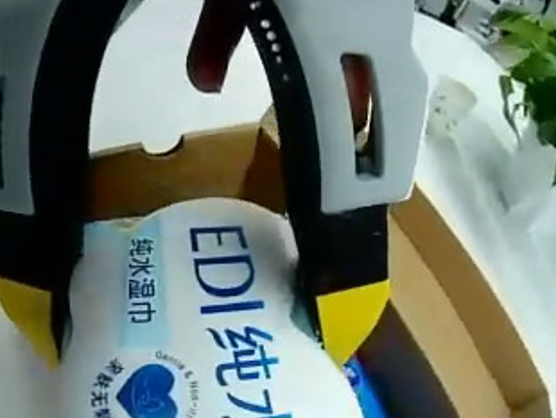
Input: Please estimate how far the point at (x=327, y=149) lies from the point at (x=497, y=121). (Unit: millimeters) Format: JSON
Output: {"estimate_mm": 837}
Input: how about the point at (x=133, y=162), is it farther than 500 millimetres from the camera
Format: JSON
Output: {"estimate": false}
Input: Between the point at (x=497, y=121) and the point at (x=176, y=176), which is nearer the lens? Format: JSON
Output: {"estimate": "point at (x=176, y=176)"}
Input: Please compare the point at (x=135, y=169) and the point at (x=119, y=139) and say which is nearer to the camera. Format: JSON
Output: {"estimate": "point at (x=135, y=169)"}
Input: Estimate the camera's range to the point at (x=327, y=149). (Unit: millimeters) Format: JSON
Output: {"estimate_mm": 73}
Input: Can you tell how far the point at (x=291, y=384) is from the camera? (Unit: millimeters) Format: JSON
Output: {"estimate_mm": 80}
